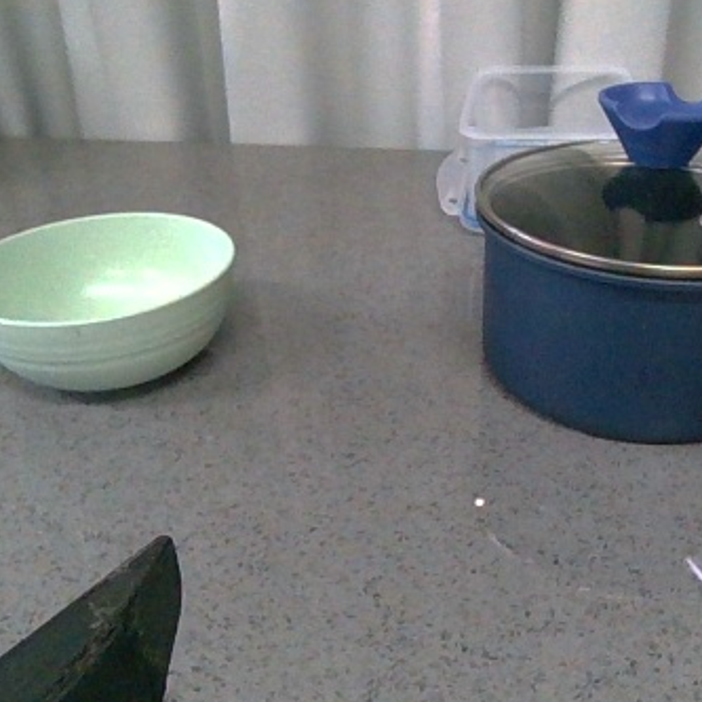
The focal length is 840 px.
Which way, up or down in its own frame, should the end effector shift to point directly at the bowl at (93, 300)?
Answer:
Down
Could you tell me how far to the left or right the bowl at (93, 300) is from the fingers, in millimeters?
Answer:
Left 200 millimeters
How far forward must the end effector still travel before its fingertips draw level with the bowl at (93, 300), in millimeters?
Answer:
344 millimeters
